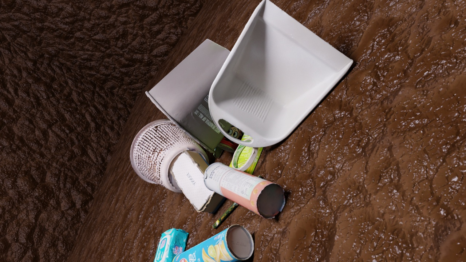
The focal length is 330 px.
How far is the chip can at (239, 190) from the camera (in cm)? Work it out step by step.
Edge pixels: (204, 175), (284, 205)
True size across the line of sight ≈ 18.3 cm
Apparent size = sqrt((284 - 204)^2 + (205 - 175)^2) = 85 px
Depth = focal length * true size / apparent size = 330 * 18.3 / 85 = 71.0 cm
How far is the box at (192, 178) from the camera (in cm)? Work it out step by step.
Edge pixels: (182, 151), (213, 213)
True size across the line of sight ≈ 17.9 cm
Apparent size = sqrt((213 - 182)^2 + (213 - 151)^2) = 69 px
Depth = focal length * true size / apparent size = 330 * 17.9 / 69 = 85.6 cm
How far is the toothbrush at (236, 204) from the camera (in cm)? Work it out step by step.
Edge pixels: (262, 176), (213, 228)
True size across the line of sight ≈ 16.6 cm
Apparent size = sqrt((262 - 213)^2 + (228 - 176)^2) = 71 px
Depth = focal length * true size / apparent size = 330 * 16.6 / 71 = 77.2 cm
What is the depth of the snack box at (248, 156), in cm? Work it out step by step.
Edge pixels: (251, 137), (237, 169)
True size across the line of sight ≈ 8.8 cm
Apparent size = sqrt((251 - 237)^2 + (169 - 137)^2) = 35 px
Depth = focal length * true size / apparent size = 330 * 8.8 / 35 = 83.0 cm
